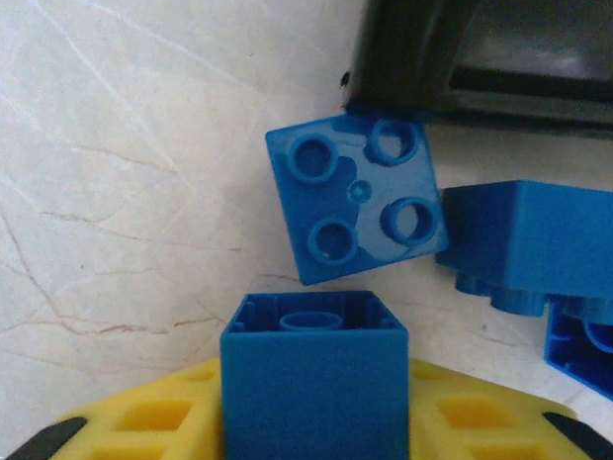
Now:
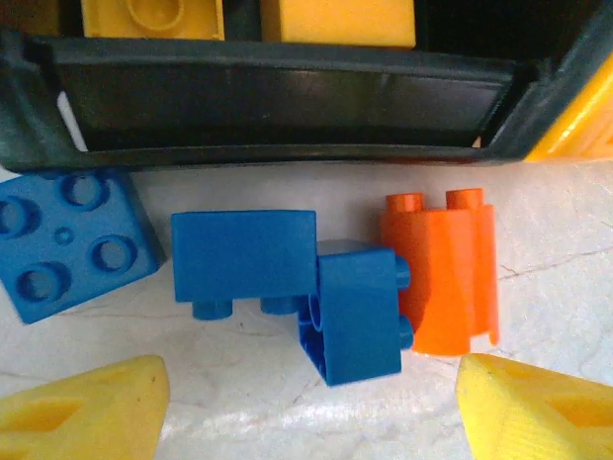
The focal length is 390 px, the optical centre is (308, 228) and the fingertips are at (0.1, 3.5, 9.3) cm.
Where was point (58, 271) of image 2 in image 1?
[348, 231]
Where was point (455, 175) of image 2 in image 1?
out of view
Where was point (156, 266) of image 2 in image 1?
[448, 244]
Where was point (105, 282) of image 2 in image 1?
[389, 253]
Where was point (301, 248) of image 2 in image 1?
out of view
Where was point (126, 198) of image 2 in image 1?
[428, 156]
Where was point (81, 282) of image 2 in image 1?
[366, 248]
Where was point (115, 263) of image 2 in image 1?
[406, 232]
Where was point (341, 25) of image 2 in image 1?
out of view
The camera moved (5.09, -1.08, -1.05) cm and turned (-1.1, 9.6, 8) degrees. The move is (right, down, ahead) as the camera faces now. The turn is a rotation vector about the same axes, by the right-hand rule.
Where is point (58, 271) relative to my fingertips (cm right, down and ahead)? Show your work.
Match in image 1: (348, 231)
Lens distortion: small
Corrected for the turn = (348, 231) rotated by (1.1, -9.6, -8) degrees = (282, 222)
Parallax in x = 282 - 58 = 224 px
Pixels from centre = 282 - 308 = -26 px
Depth = (focal length * move right - pixels from centre * move ahead) / parallax = (390 * 5.09 - (-26) * (-1.05)) / 224 = (1985.1 - 27.3) / 224 = 1957.8 / 224 = 8.7 cm
Right of the camera = (x - centre x) * depth / focal length = (58 - 308) * 8.7 / 390 = -5.6 cm
Down from the camera = (y - centre y) * depth / focal length = (271 - 228) * 8.7 / 390 = 1.0 cm
From the fingertips = (right, down, depth) - fingertips = (-5.6, 1.0, 8.7) - (0.1, 3.5, 9.3) = (-5.7, -2.5, -0.6) cm
Would the fingertips close on that exact spot? no
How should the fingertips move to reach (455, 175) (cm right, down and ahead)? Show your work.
Match in image 1: out of view, so can't triangulate
Estimated depth ~ 13.1 cm
Right of the camera = (x - centre x) * depth / focal length = (455 - 308) * 13.1 / 390 = 4.9 cm
Down from the camera = (y - centre y) * depth / focal length = (175 - 228) * 13.1 / 390 = -1.8 cm
From the fingertips = (right, down, depth) - fingertips = (4.9, -1.8, 13.1) - (0.1, 3.5, 9.3) = (4.8, -5.3, 3.8) cm
Would the fingertips close on that exact spot? no
